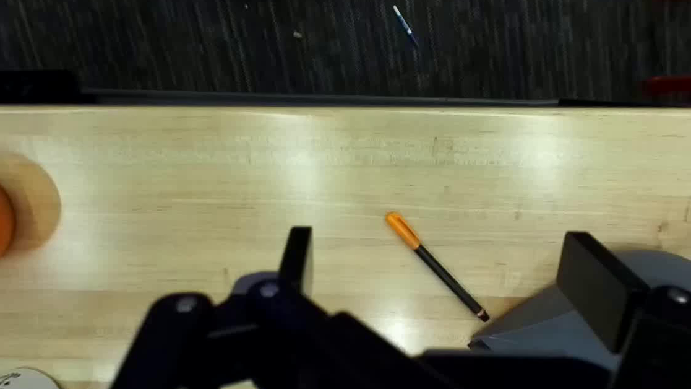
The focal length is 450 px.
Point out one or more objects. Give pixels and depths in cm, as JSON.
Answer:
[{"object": "orange-capped marker", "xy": [435, 266], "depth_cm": 43.3}]

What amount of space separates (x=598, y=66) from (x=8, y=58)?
1611 millimetres

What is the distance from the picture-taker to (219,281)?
456 millimetres

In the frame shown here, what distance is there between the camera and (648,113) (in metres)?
0.402

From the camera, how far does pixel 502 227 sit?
0.430m

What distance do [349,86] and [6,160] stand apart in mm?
912

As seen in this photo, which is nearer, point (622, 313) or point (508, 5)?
point (622, 313)

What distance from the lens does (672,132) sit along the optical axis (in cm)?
40.4

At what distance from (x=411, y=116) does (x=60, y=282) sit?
0.384m

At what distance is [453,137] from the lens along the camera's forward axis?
0.414 metres

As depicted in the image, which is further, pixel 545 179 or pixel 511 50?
pixel 511 50

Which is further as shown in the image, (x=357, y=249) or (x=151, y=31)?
(x=151, y=31)

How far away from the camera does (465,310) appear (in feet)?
1.482

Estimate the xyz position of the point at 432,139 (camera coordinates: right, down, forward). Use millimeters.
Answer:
(80, -50, 415)

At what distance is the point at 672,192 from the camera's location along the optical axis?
415 mm

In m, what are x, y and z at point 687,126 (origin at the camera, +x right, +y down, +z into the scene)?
(0.308, -0.061, 0.402)

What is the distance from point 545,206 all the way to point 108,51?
1249 millimetres

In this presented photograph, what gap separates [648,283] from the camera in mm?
394
